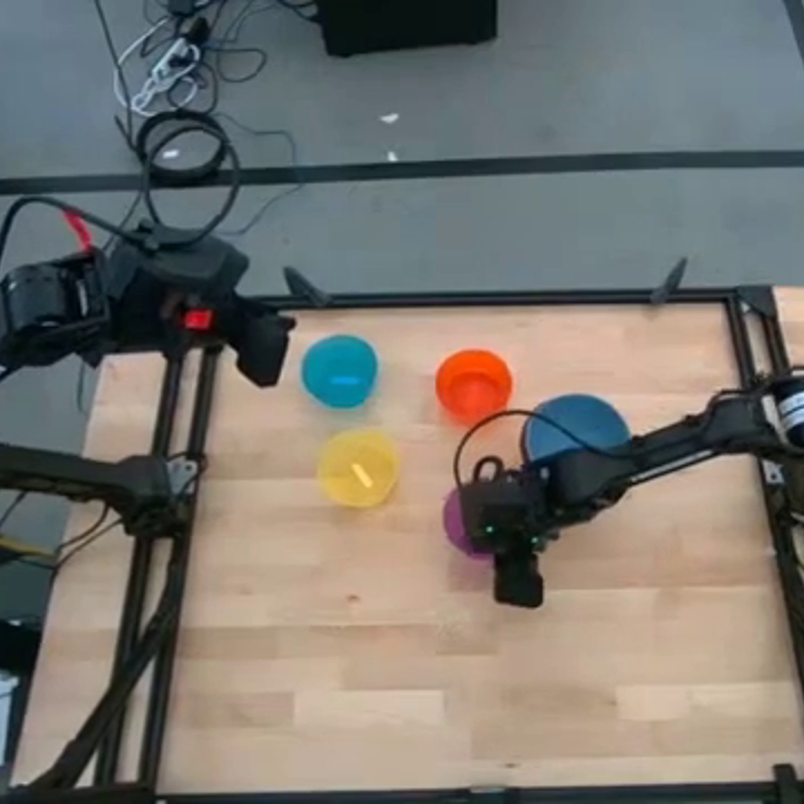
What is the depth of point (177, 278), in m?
0.58
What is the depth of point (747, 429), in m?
0.68
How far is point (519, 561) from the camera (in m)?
0.91
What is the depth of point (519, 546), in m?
0.90
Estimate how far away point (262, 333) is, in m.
0.67
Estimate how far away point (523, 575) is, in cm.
89.2
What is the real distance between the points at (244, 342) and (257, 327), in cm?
2.2
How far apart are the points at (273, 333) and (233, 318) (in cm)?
7.0
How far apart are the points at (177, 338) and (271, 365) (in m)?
0.09
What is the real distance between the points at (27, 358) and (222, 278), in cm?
17.6
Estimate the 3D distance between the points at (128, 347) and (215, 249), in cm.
12.1
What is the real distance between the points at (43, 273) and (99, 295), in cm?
4.7
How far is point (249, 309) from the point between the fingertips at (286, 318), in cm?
4.3
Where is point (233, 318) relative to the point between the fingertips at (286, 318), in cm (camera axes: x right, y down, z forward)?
-3.2, 1.0, -8.3
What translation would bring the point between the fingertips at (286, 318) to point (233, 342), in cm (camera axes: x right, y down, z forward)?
-3.4, 3.4, -7.9
